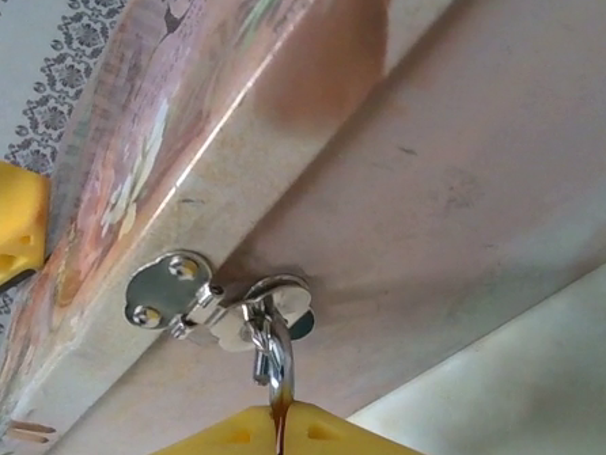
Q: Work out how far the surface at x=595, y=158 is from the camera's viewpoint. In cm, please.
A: 9.0 cm
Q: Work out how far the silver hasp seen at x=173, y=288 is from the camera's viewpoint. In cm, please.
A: 9.1 cm
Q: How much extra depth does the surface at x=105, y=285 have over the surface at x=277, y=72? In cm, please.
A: 2.5 cm
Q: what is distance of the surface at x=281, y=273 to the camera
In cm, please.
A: 10.0 cm
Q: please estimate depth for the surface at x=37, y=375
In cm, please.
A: 11.6 cm
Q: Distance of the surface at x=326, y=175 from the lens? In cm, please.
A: 8.4 cm
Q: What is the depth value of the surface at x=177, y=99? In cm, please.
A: 9.9 cm
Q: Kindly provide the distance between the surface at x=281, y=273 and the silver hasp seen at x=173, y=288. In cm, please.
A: 2.0 cm
